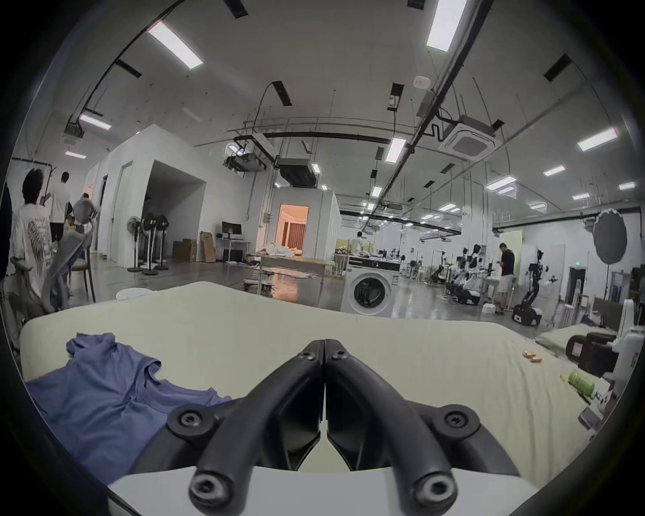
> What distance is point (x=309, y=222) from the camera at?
It's roughly 6.97 m from the lens.
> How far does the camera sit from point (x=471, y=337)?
It's about 0.69 m away.
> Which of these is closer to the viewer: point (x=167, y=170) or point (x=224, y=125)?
That would be point (x=167, y=170).
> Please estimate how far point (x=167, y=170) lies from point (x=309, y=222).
About 5.00 m apart.
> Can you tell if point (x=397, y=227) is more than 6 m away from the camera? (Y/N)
Y
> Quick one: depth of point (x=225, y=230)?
Roughly 5.36 m.
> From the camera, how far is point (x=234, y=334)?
Looks like 0.55 m.
